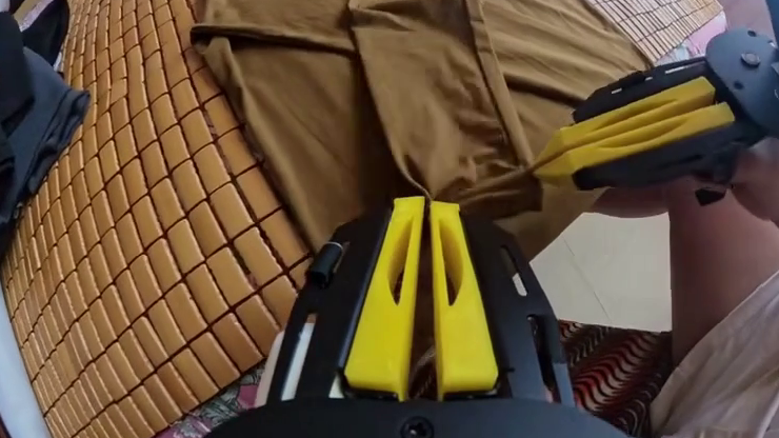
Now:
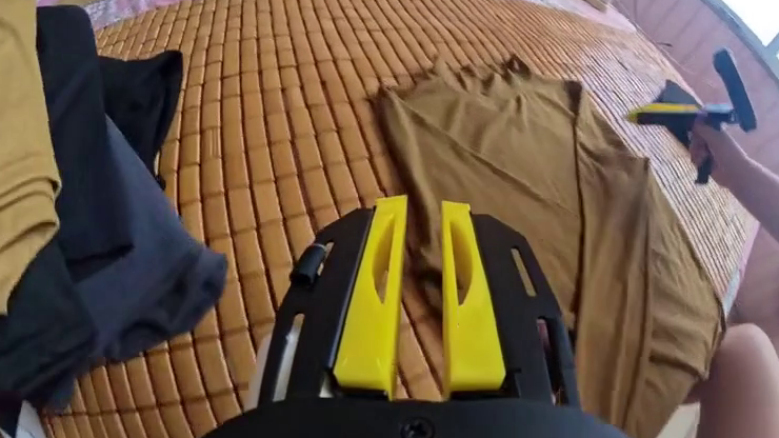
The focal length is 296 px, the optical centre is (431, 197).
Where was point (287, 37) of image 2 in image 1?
out of view
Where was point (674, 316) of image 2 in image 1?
[552, 54]
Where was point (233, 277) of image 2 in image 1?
[91, 102]
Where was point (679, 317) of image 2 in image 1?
[563, 57]
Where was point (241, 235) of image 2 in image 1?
[99, 76]
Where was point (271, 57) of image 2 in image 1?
out of view
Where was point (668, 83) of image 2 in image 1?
out of view
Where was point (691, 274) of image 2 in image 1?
[586, 25]
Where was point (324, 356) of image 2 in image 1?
on the gripper
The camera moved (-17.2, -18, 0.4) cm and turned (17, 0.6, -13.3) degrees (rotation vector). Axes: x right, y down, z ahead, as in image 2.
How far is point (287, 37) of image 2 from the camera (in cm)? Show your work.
Same point in image 1: out of view, so can't triangulate
Depth ≈ 32.8 cm
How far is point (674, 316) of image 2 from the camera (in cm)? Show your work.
Same point in image 1: (552, 54)
Lens distortion: too large to triangulate
Depth ≈ 28.4 cm
